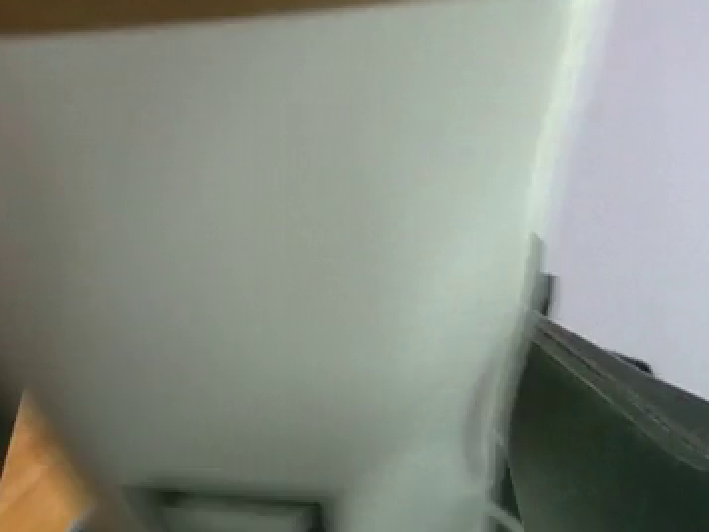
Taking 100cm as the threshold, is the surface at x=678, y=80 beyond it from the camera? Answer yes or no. No.
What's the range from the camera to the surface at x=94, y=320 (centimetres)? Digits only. 7.7
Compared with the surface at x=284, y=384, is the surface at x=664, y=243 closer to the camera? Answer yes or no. No.
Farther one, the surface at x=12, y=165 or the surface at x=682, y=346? surface at x=682, y=346
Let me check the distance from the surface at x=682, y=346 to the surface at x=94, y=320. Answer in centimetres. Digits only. 76.9
